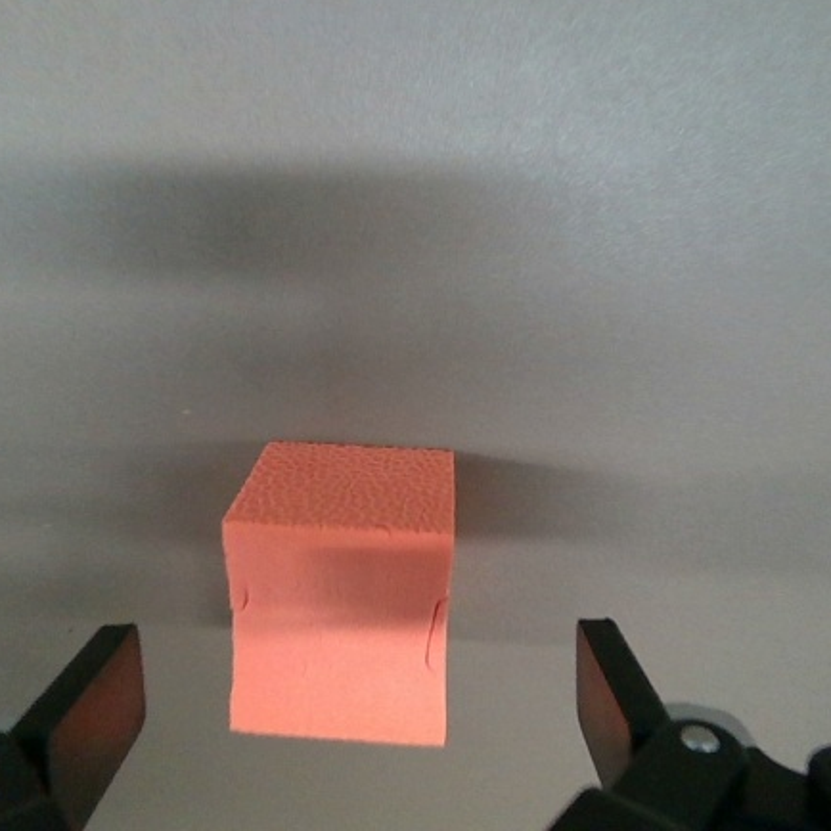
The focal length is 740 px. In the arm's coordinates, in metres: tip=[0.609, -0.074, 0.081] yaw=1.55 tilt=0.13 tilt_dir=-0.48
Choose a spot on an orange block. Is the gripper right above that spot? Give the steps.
Orange block: at (336, 529)
Where the gripper would land: (375, 571)
Offset right in the picture ≈ -0.010 m
Offset up in the picture ≈ 0.012 m
Picture right, in the arm's axes = (cos(yaw), sin(yaw)) = (cos(1.55), sin(1.55)) = (0.021, 1.000)
Picture up, in the arm's axes = (-sin(yaw), cos(yaw)) = (-1.000, 0.021)
Move = offset right * picture right + offset up * picture up = -0.010 * (0.021, 1.000) + 0.012 * (-1.000, 0.021) = (-0.012, -0.010) m
Goal = tip + move = (0.609, -0.074) + (-0.012, -0.010) = (0.597, -0.084) m
Distance to move = sqrt((-0.012)^2 + (-0.010)^2) = 0.016 m
Lined up (within 0.02 m)? 0.016 < 0.02, so yes
